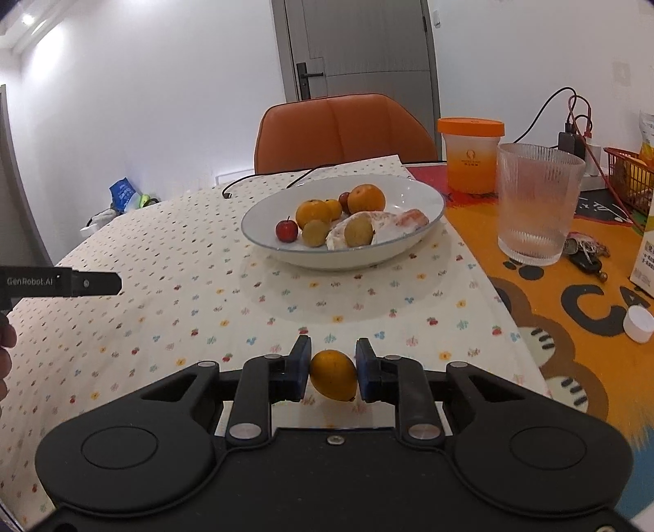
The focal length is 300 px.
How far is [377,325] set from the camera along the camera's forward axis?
0.20 metres

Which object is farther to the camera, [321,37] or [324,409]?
[321,37]

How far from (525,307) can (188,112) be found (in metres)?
1.99

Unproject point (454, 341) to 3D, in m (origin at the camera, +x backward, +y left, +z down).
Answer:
(-0.180, -0.075, 0.045)

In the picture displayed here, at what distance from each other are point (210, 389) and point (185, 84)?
2.02 metres

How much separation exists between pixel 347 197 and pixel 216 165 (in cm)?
168.5

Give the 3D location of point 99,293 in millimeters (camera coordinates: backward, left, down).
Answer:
(-177, 176, 17)

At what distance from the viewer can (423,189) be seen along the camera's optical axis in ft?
1.07

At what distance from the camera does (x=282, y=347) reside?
198mm

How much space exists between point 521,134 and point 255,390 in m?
1.15

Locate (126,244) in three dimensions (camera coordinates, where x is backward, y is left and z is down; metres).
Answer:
(-0.425, 0.352, -0.043)

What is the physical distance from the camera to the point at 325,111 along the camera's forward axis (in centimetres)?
73.9

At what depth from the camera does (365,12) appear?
126.9 centimetres

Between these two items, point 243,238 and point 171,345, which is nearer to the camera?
point 171,345

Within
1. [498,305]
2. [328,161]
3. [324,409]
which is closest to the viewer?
[324,409]

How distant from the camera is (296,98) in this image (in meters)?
1.54

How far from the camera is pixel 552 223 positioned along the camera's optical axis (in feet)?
0.69

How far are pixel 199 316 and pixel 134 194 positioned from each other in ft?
6.60

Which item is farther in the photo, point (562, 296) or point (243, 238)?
point (243, 238)

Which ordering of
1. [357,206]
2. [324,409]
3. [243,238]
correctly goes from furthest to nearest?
1. [243,238]
2. [357,206]
3. [324,409]

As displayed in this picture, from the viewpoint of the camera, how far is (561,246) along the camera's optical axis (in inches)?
8.86

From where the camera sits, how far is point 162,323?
0.23m

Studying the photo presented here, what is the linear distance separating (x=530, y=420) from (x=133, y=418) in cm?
9.0
